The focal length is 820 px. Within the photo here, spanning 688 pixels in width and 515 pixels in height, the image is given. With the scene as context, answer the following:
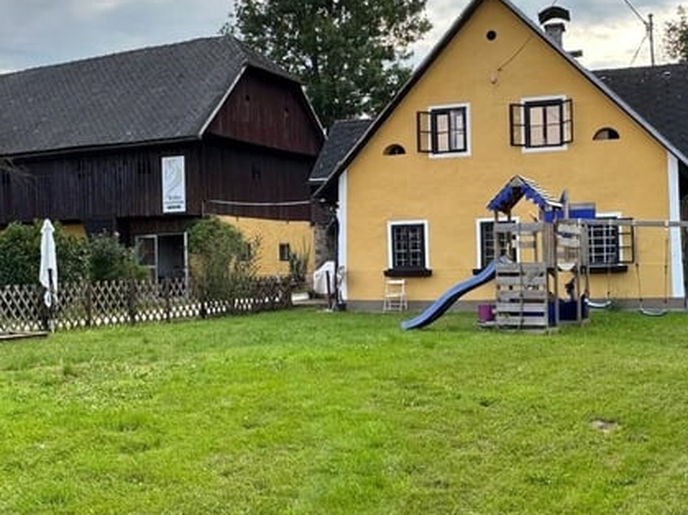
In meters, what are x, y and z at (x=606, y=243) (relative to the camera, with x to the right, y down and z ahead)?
(5.86, -0.31, 18.25)

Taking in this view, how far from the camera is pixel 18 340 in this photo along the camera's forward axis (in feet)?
48.4

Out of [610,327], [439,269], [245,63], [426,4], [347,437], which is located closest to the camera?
[347,437]

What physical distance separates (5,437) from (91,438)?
70 cm

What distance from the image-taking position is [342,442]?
20.5 ft

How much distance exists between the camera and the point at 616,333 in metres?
13.0

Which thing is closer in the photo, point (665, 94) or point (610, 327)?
point (610, 327)

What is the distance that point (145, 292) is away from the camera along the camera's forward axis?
18.9 m

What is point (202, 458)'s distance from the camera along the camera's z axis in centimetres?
589

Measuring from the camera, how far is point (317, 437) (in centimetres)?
640

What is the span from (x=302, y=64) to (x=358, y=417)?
37.7 meters

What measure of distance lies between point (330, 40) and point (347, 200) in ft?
73.7

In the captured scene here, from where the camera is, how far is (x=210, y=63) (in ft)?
101

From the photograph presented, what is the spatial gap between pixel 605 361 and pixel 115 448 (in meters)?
6.10

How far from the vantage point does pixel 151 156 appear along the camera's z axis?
95.5 ft

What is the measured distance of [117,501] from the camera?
5009 millimetres

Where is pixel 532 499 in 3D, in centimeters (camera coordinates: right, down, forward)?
(117, 150, 507)

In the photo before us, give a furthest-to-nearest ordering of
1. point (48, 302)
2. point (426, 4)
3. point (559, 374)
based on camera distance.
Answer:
point (426, 4) → point (48, 302) → point (559, 374)

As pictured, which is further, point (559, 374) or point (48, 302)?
point (48, 302)

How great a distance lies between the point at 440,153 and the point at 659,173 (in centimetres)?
489

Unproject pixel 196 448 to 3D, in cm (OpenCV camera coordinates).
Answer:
(-111, 143, 612)

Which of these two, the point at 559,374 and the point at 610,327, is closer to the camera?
the point at 559,374

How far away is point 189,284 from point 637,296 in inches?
412
